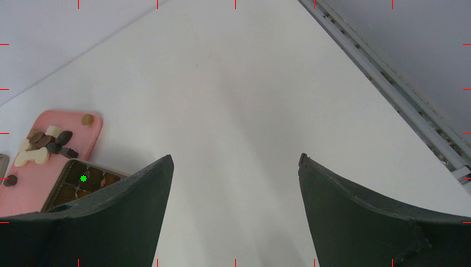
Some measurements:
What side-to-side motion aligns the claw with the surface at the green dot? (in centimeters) left: 27.7
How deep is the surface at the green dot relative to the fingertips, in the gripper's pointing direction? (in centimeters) 12.7
